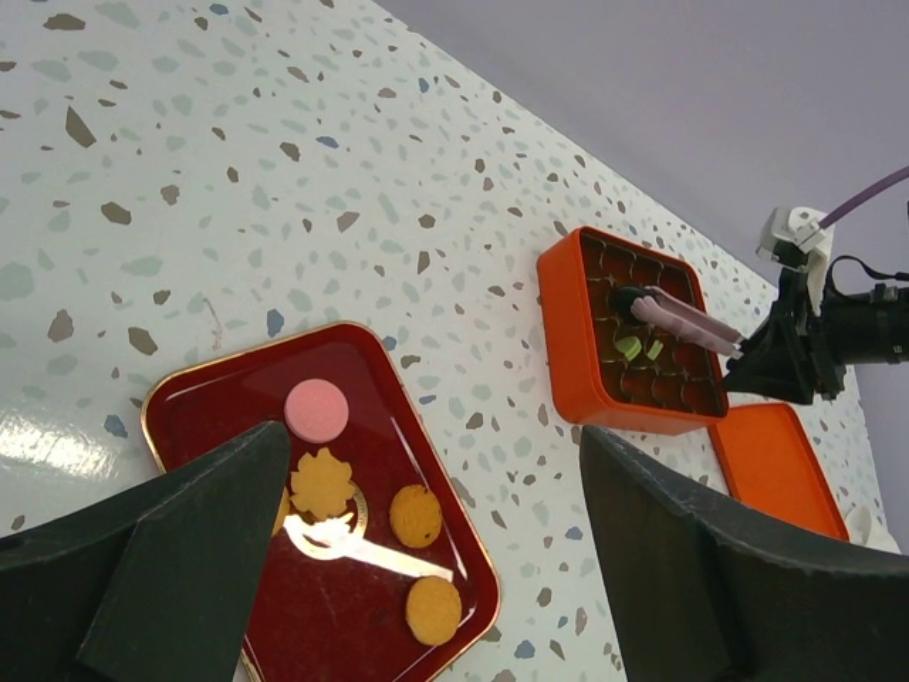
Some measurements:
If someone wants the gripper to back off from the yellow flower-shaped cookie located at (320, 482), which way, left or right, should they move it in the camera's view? right
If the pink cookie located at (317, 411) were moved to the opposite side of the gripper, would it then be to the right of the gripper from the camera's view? yes
